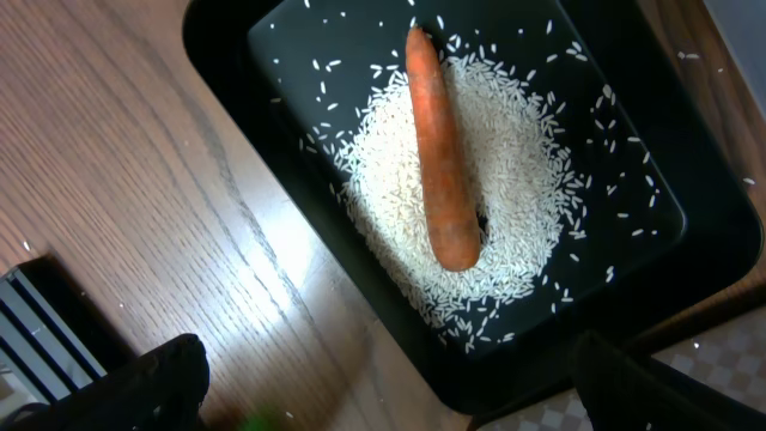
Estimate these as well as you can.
Query: State the lateral offset of the black tray near (709,238) with respect to the gripper tips. (Unit: cm) A rough figure will do. Use signs: + is left.
Result: -18
Query: So how far away from us is the black tray near (709,238) in this picture (cm)? A rough figure will do.
Result: 22
Query: How far must I translate sideways so my jaws align with the carrot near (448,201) (cm)? A rough figure will do. Positive means left.
Result: -3
Query: how much further forward from the jaw tips to the carrot
(Unit: cm) A rough figure will do.
Result: 12
